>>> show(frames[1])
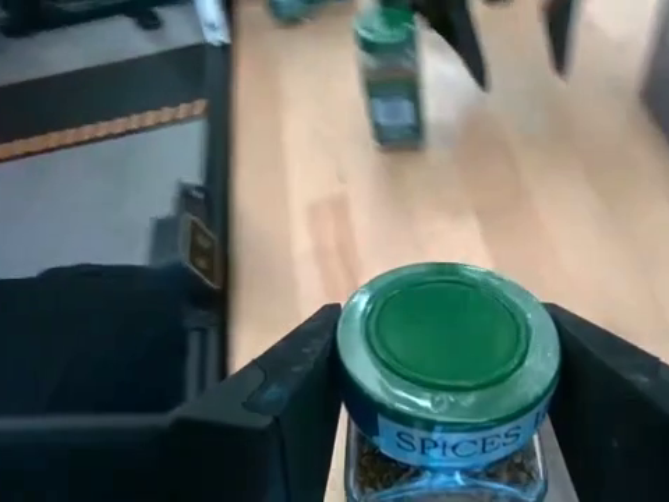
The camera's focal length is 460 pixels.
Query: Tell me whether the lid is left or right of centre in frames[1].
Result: right
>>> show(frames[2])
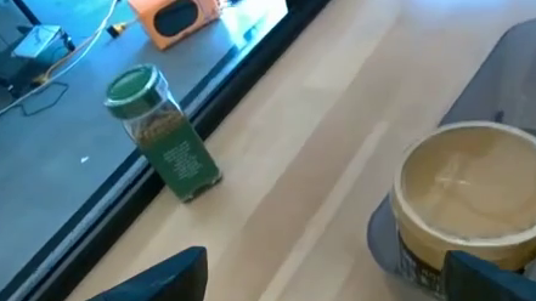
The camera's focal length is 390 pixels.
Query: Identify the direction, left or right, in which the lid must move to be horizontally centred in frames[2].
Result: right
